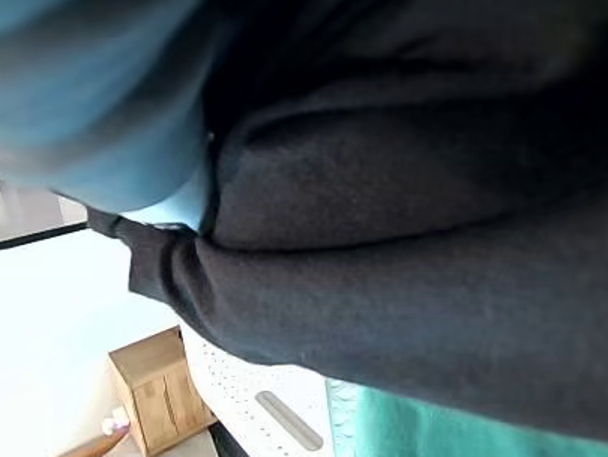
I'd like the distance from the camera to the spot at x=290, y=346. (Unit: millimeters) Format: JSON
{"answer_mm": 85}

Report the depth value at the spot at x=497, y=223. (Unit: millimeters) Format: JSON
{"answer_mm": 76}

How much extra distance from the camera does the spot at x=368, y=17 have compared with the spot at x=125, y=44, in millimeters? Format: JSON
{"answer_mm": 22}

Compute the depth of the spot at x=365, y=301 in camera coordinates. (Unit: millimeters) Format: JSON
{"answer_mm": 79}

